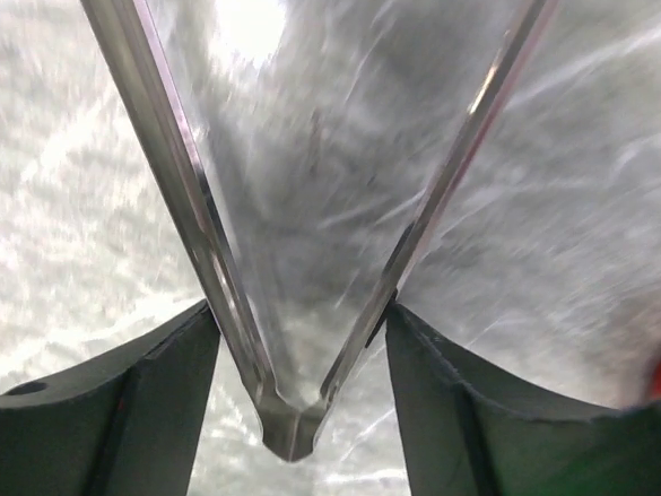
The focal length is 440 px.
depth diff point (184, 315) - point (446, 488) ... 4.2 centimeters
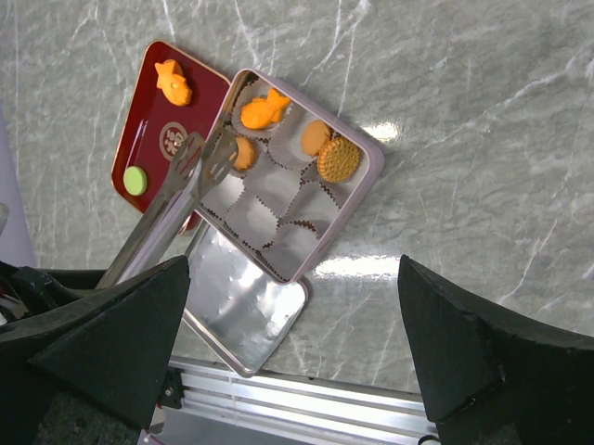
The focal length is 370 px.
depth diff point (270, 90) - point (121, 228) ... -18.5 centimeters
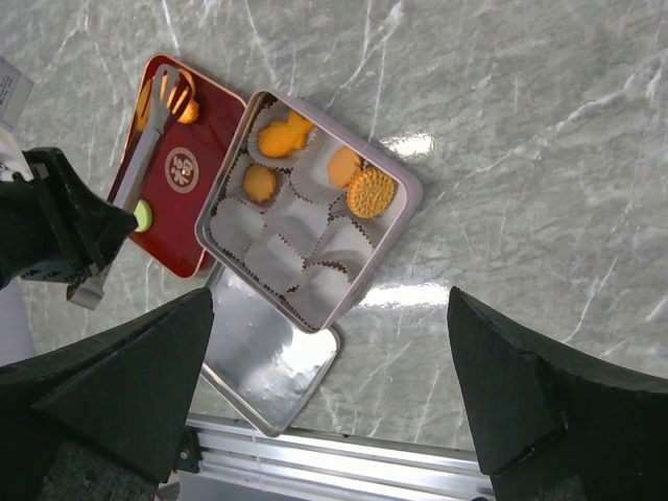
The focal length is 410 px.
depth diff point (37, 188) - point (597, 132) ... -5.2 centimeters
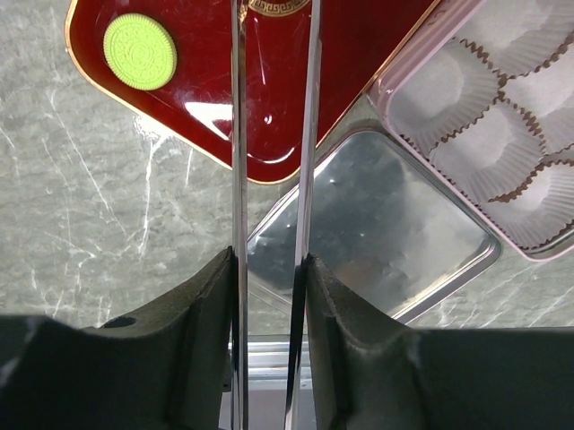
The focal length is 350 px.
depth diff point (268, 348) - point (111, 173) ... 11.9 centimeters
